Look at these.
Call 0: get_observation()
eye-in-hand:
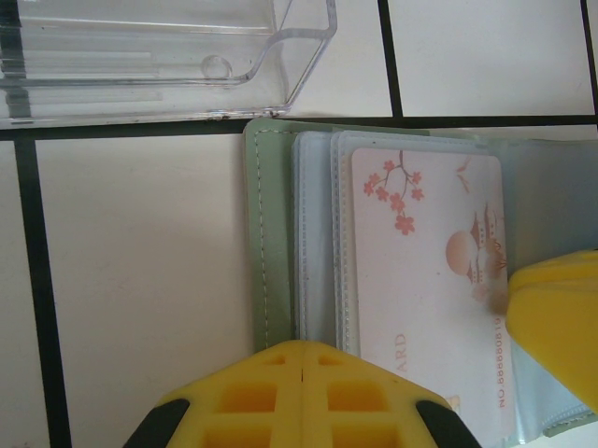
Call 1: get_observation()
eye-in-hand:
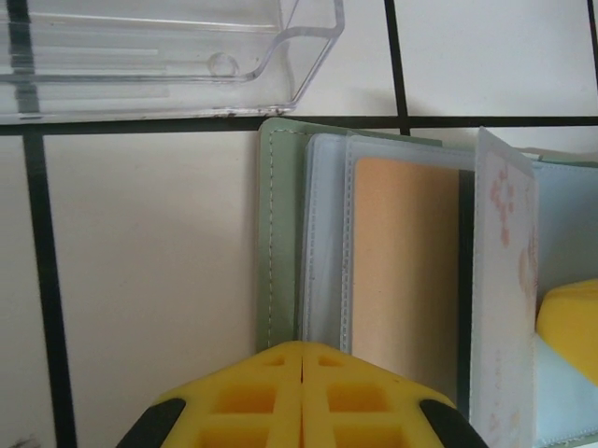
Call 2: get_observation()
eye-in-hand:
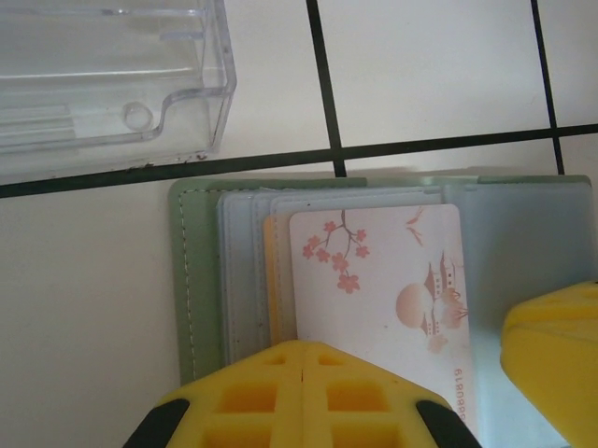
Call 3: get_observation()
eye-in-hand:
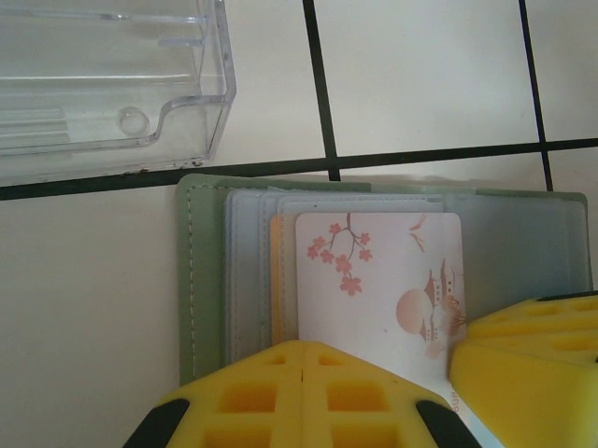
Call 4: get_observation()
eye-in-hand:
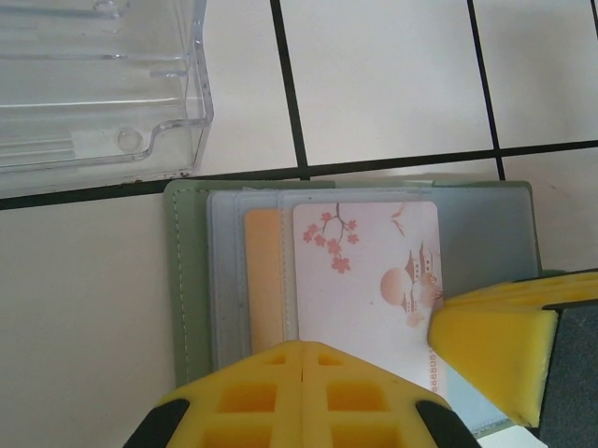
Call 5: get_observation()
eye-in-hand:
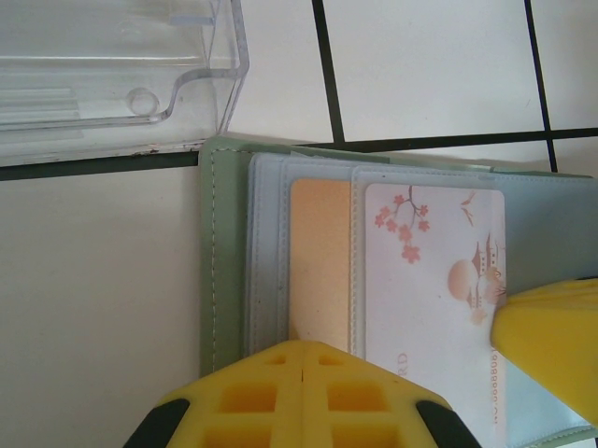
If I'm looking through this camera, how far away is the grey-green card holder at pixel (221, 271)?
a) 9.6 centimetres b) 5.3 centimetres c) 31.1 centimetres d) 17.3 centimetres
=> a
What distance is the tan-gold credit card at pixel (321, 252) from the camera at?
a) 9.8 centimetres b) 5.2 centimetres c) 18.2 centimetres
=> a
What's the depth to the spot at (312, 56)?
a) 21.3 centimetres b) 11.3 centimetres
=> b
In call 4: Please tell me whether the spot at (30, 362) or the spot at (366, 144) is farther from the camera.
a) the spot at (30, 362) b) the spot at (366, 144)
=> b
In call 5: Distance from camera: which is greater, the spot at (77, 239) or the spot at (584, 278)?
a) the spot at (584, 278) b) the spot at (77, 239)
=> a
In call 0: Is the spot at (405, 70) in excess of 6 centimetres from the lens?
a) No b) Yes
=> b
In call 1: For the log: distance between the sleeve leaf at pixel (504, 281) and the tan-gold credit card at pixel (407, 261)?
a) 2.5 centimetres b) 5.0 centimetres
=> a
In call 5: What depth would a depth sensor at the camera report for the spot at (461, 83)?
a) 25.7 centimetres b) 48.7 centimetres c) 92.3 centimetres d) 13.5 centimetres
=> d
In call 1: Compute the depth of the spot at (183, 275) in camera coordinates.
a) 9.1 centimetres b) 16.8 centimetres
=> a
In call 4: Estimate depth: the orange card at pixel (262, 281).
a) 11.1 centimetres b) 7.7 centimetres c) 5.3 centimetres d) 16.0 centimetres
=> a
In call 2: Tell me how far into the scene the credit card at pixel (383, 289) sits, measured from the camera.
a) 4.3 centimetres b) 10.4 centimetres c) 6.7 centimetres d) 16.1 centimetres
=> b
